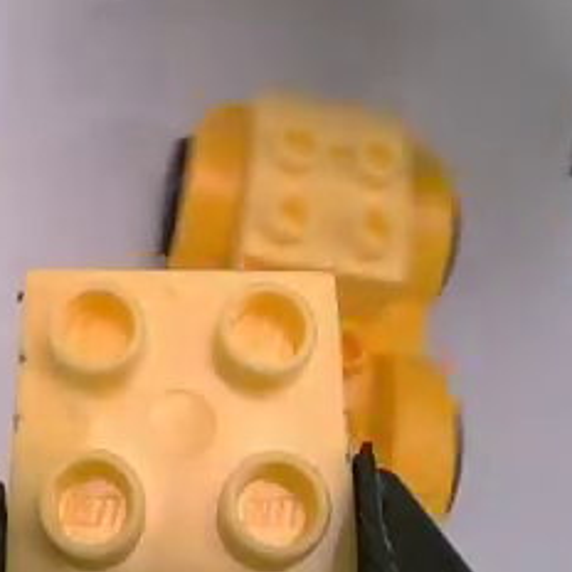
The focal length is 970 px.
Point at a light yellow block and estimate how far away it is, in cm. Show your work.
Position in the image: (326, 208)
Opposite edges: (248, 198), (412, 218)
Span in pixels = √((412 − 248)² + (218 − 198)²) = 165 px
Real span ≈ 3.2 cm
Depth = focal length × real span ÷ span in pixels = 970 × 3.2 ÷ 165 = 18.8 cm
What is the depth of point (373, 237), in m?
0.18
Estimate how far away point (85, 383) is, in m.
0.09
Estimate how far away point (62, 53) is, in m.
0.24
